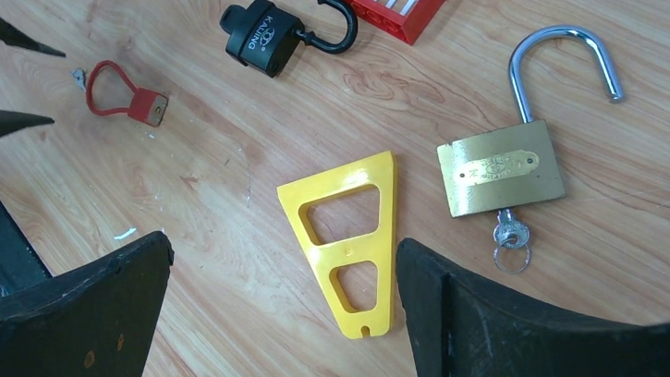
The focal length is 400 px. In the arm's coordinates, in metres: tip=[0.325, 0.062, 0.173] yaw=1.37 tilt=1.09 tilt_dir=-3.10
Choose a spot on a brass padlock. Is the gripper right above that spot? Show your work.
Brass padlock: pixel (498, 164)
Spot straight below the gripper: (376, 250)
Offset right in the picture ~ 0.081 m
Offset up in the picture ~ 0.052 m
Picture right, in the arm's axes = (cos(yaw), sin(yaw)) = (cos(1.37), sin(1.37)) = (0.199, 0.980)
Picture up, in the arm's axes = (-sin(yaw), cos(yaw)) = (-0.980, 0.199)
Move = offset right * picture right + offset up * picture up = 0.081 * (0.199, 0.980) + 0.052 * (-0.980, 0.199) = (-0.035, 0.090) m
Target = tip + move = (0.325, 0.062) + (-0.035, 0.090) = (0.290, 0.152) m
Length of the move = sqrt((-0.035)**2 + 0.090**2) = 0.097 m
Lined up (within 0.02 m)? 0.097 >= 0.02, so no
